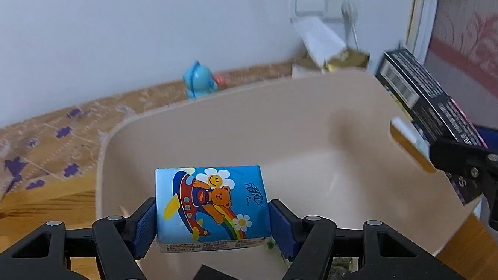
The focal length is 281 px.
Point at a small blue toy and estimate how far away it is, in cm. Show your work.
Position in the image: (199, 79)
Endpoints: (185, 87), (212, 73)
Span in the image = √((212 - 185)² + (87 - 73)²) = 30 px
Real span ≈ 4.6 cm
Depth = focal length · real span / span in the image = 281 · 4.6 / 30 = 43.1 cm
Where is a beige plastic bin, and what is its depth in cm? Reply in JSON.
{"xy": [291, 132], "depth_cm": 30.6}
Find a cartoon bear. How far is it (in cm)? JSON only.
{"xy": [211, 207], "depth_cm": 13.8}
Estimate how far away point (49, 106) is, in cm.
48.6
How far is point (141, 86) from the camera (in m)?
0.522
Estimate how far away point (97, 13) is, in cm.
41.2
